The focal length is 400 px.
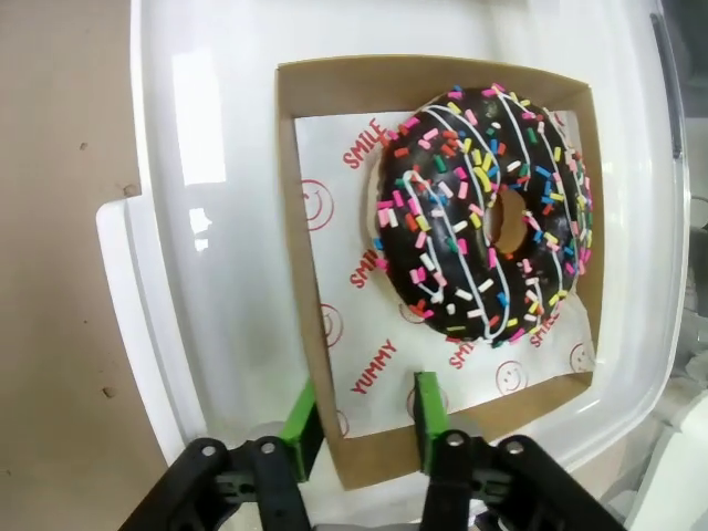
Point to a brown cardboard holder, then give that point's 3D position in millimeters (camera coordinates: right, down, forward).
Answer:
(290, 220), at (-19, -16, 114)

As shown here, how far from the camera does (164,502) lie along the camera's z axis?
0.239 feet

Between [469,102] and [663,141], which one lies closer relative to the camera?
[469,102]

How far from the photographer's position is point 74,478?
133 millimetres

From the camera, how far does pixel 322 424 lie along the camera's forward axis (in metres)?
0.12

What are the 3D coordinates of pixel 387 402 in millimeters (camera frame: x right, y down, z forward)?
(14, 52, 157)

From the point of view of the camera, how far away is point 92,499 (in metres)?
0.14

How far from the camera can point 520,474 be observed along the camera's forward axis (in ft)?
0.28

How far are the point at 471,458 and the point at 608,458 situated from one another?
10.09 inches

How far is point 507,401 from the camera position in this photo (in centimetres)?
16.9

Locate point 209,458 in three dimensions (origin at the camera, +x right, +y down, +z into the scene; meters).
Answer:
(-0.037, 0.047, 0.090)

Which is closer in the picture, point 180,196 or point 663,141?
point 180,196

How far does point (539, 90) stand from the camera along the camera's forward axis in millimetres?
132

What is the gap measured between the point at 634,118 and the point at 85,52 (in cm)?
28.2

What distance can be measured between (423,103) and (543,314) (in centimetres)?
8.8

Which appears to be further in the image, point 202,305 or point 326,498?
point 326,498

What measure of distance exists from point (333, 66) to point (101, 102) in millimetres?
86

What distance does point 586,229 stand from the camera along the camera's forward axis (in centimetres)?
13.4
